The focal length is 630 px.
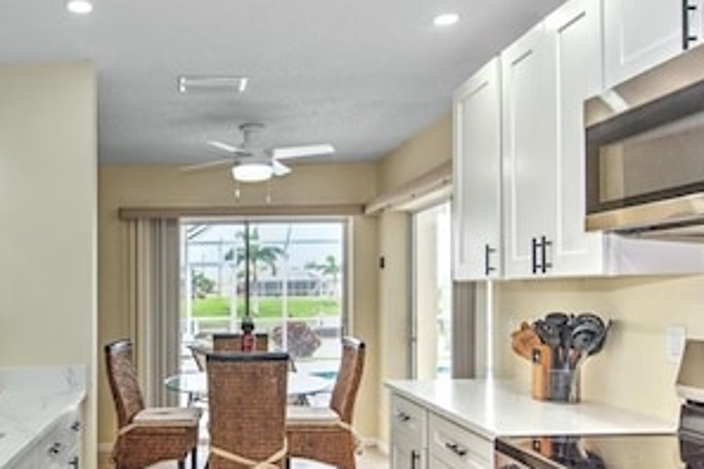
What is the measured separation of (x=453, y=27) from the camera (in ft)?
9.73

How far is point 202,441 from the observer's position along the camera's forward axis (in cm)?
545

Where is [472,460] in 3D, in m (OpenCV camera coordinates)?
(0.40, 0.82, 2.37)

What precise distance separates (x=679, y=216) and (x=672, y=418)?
0.90 m

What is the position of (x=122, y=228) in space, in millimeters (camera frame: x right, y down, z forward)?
(-2101, -56, 5429)

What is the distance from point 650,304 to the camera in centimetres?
261

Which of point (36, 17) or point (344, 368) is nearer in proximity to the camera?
point (36, 17)

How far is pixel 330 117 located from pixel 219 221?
187cm

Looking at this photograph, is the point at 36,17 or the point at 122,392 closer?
the point at 36,17

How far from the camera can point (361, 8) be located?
2.67 m

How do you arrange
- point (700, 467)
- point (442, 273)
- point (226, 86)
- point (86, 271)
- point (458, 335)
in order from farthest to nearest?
point (442, 273) > point (458, 335) > point (226, 86) > point (86, 271) > point (700, 467)

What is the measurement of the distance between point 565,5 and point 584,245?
845mm

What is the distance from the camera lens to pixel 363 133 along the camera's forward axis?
4911 millimetres

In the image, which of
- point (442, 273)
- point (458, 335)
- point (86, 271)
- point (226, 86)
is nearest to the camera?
point (86, 271)

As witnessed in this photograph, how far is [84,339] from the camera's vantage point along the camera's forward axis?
9.28ft

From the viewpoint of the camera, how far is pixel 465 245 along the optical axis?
10.7ft

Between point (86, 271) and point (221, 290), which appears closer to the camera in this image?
point (86, 271)

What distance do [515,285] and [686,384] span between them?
1408mm

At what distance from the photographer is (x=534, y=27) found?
280cm

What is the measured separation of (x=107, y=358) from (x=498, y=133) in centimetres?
276

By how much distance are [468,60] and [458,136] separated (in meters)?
0.38

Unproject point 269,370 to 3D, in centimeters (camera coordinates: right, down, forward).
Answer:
(-51, 80, 362)

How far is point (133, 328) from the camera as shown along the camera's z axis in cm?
534
